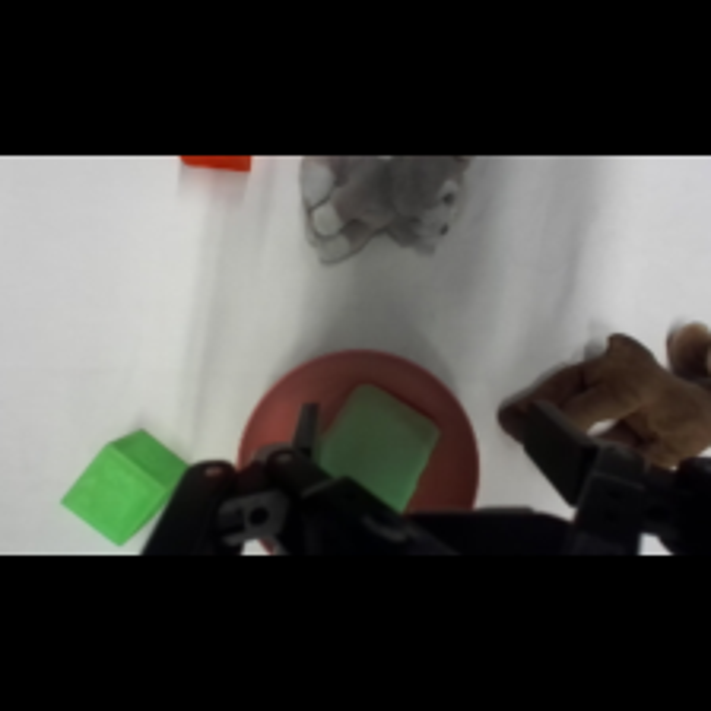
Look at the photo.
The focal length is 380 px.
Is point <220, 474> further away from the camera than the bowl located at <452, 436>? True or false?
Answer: false
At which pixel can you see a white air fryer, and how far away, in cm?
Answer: can't see any white air fryer
